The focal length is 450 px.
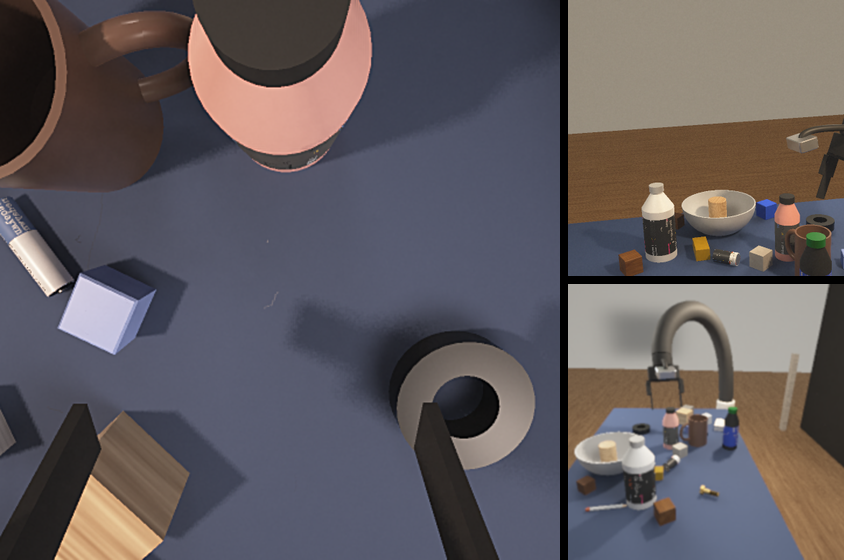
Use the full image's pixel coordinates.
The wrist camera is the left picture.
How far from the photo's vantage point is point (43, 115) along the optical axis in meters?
0.21

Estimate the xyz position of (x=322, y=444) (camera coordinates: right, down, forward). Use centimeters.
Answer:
(2.3, 8.8, 24.0)

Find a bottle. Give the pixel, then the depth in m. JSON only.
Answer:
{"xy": [280, 60], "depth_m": 0.085}

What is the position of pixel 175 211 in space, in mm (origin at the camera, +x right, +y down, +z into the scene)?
(-52, -34, 221)

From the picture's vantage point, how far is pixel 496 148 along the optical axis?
0.21 meters

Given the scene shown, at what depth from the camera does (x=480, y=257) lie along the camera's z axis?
220 millimetres

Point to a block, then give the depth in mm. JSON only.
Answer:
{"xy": [106, 308], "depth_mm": 201}

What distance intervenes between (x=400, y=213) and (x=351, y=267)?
0.116 ft

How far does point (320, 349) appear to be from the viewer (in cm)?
23.1

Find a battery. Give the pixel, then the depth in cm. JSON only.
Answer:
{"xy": [28, 245], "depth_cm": 21.3}

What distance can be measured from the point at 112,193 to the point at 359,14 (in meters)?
0.15

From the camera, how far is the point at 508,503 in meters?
0.24

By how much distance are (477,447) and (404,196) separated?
0.414 ft

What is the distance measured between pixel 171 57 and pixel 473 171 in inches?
6.00

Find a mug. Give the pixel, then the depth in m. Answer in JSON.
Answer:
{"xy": [8, 92], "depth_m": 0.194}

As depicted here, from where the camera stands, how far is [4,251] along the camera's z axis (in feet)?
0.75

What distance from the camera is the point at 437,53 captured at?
0.20 metres

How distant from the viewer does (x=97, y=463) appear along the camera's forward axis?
19.9 cm
